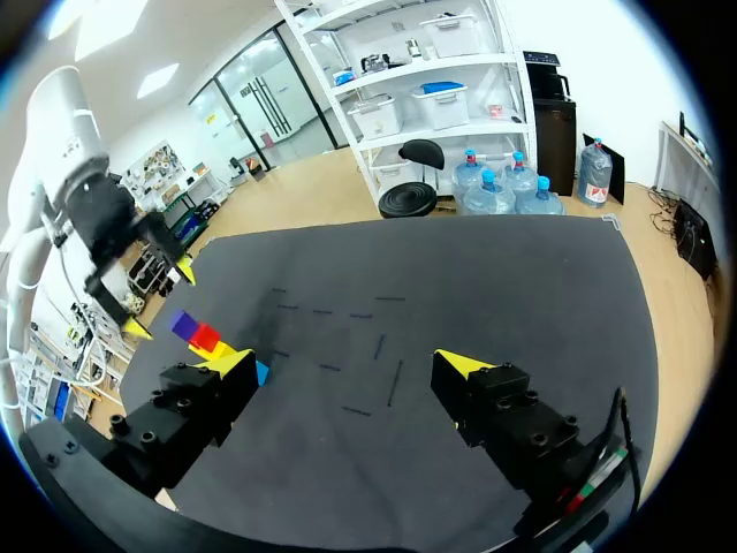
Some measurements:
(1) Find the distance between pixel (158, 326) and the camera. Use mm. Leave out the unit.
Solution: 570
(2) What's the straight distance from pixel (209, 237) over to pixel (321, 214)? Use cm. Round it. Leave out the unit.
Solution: 207
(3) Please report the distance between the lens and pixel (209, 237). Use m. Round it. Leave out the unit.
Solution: 3.14
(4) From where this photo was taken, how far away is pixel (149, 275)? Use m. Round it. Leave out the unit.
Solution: 2.64
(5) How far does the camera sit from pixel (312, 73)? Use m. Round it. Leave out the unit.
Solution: 2.48
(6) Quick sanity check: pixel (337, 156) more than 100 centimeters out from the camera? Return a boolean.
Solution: true
